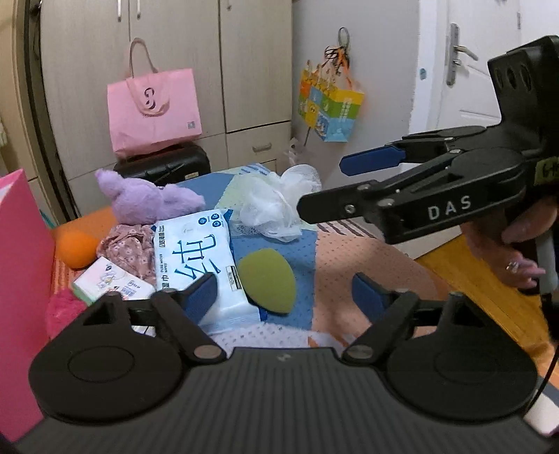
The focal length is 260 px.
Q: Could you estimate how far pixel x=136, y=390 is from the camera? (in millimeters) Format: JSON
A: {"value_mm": 39}
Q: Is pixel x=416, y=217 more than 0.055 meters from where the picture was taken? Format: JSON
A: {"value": true}
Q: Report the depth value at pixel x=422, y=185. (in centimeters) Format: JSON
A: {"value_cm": 9.9}
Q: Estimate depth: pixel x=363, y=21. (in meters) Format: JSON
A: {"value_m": 0.652}
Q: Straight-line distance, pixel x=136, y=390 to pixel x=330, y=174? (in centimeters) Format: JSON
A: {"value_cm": 108.9}
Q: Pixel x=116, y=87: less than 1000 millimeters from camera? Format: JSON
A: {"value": true}
